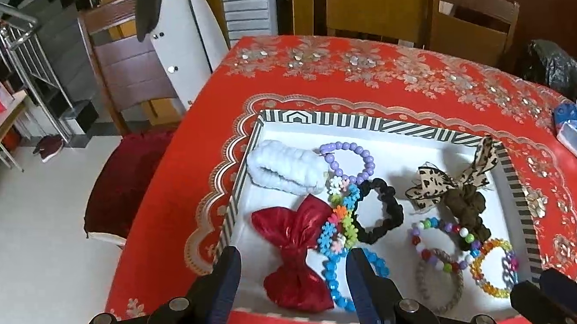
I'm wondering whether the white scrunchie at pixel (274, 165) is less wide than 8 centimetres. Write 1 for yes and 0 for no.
1

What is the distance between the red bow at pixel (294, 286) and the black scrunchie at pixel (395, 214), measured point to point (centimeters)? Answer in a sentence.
The 3D distance between the red bow at pixel (294, 286) and the black scrunchie at pixel (395, 214) comes to 12.6 centimetres.

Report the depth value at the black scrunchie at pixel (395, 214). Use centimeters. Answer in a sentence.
The range from the camera to the black scrunchie at pixel (395, 214) is 25.7 centimetres.

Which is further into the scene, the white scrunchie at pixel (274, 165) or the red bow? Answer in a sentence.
Depth comparison of the white scrunchie at pixel (274, 165) and the red bow: the farther is the white scrunchie.

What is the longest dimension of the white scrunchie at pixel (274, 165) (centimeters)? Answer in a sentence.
The estimate for the length of the white scrunchie at pixel (274, 165) is 8.1 centimetres.

